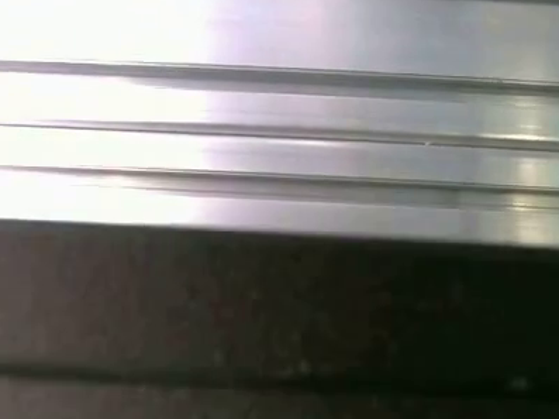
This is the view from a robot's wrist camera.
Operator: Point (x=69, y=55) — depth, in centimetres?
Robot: 22.3 cm
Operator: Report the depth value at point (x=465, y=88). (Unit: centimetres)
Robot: 21.0 cm
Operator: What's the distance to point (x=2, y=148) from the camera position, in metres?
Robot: 0.225 m
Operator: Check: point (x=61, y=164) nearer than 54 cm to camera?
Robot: yes
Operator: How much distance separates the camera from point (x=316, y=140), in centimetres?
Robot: 21.5 cm
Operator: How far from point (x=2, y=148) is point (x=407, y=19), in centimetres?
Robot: 16.3 cm
